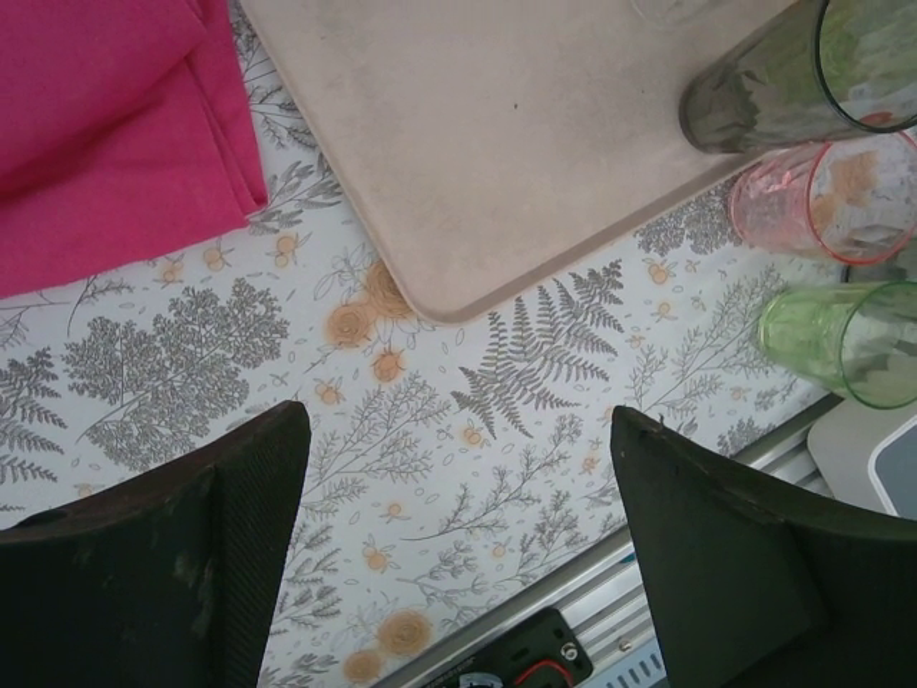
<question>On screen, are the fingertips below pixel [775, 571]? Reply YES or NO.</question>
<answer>NO</answer>
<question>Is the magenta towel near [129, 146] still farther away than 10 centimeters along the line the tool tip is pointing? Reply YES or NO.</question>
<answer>YES</answer>
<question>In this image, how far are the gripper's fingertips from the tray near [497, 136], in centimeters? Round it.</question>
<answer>28 centimeters</answer>
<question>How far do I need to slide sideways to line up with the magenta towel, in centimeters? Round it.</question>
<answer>left 19 centimeters</answer>
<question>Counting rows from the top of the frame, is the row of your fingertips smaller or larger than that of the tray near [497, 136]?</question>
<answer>larger</answer>
